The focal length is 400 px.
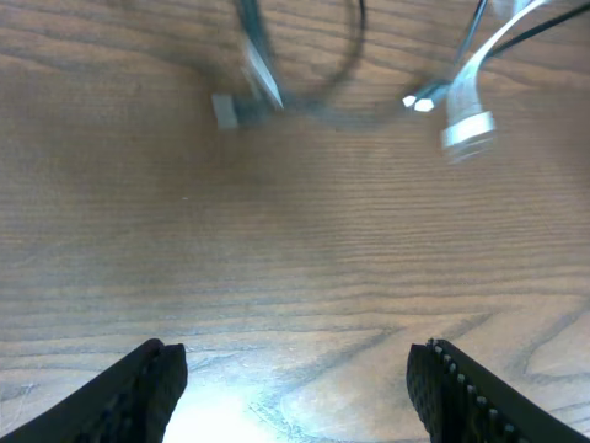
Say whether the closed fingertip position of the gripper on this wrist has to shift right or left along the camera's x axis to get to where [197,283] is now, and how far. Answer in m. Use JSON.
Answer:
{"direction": "left", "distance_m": 0.059}

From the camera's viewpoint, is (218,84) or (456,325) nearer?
(218,84)

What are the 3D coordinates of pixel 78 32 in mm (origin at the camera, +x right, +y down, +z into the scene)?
(-134, -116, 245)

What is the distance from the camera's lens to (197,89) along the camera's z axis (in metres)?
0.260

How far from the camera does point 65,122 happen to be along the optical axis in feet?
0.772

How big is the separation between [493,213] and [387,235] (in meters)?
0.096

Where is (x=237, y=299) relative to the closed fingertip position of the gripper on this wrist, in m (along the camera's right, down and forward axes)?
(-0.035, 0.014, 0.152)

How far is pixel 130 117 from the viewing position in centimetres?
24.6

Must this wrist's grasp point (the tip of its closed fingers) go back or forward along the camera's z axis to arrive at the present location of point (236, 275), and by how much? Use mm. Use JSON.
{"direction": "forward", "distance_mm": 154}

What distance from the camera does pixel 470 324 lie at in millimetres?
290

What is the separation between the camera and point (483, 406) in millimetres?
67

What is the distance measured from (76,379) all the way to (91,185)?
0.356 ft

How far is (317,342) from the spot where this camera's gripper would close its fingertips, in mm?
168

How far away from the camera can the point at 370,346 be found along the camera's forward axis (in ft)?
0.873

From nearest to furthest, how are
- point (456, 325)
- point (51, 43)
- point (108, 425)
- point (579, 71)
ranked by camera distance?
1. point (108, 425)
2. point (51, 43)
3. point (456, 325)
4. point (579, 71)

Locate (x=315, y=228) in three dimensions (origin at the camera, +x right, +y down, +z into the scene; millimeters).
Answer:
(14, 5, 268)

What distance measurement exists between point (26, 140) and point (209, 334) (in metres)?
0.153

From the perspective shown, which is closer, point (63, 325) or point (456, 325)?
point (63, 325)

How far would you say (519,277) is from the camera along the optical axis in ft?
1.011

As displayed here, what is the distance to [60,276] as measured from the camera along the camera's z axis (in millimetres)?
222

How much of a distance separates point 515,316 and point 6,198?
0.349m

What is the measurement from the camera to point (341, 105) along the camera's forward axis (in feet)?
0.944

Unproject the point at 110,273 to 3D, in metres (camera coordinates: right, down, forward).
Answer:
(-0.106, 0.030, 0.229)

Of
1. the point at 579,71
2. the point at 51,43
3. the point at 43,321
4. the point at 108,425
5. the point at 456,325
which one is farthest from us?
the point at 579,71

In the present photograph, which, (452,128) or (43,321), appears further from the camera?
(452,128)

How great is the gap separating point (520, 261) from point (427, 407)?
10.38 inches
